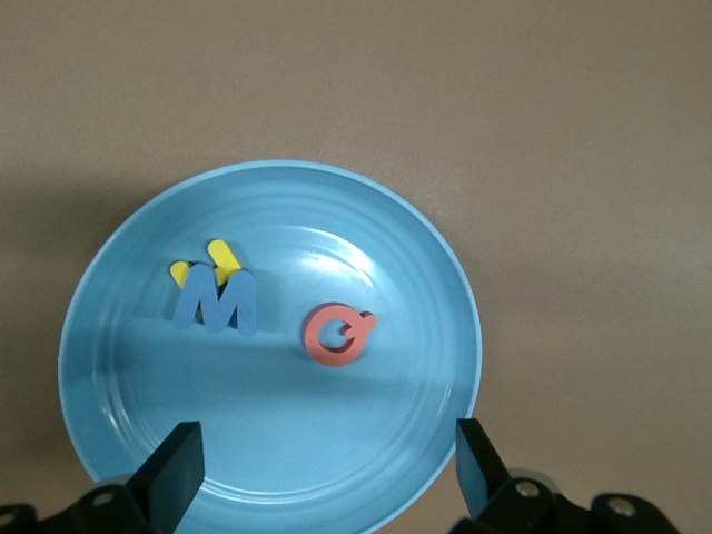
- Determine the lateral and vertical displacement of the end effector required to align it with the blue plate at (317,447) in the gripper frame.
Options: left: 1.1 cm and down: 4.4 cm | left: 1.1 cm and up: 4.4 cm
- left: 1.1 cm and down: 4.4 cm
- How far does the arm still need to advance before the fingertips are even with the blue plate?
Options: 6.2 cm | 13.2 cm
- 6.2 cm
